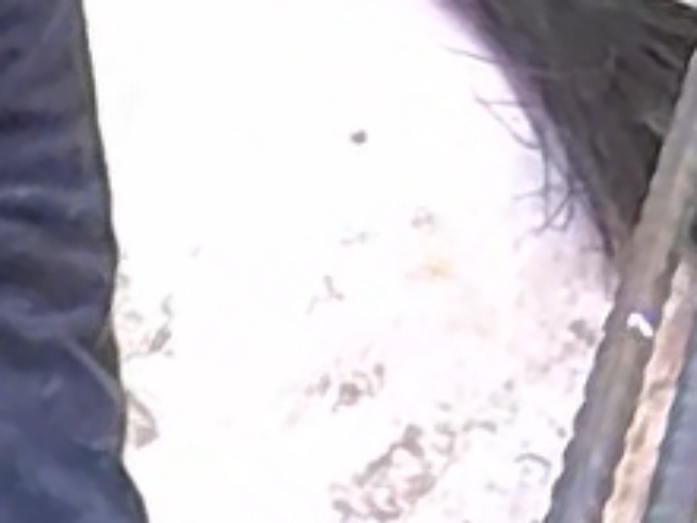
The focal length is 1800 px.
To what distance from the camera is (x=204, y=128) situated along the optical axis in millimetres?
741

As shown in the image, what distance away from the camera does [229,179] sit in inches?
28.12

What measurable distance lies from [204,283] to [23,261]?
0.336 meters

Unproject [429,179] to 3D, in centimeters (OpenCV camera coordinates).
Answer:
(3.1, -3.2, 70.0)

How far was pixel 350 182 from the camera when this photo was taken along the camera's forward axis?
70.9 cm

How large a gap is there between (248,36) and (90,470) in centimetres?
47.3

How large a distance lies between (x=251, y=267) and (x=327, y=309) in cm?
3.4

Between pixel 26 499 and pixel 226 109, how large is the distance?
44.6cm

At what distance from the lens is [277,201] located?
27.56 inches

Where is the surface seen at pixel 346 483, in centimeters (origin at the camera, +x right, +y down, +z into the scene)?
(-0.1, 7.4, 60.7)

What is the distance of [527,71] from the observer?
2.376 ft

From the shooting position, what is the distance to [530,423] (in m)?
0.627

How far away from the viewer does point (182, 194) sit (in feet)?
2.320

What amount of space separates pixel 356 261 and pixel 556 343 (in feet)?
0.261

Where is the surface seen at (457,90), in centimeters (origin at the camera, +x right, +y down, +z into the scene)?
(4.4, -6.9, 72.6)

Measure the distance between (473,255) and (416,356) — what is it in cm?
5.2

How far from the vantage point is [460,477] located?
0.612 m

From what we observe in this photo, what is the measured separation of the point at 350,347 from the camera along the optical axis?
65.0 centimetres
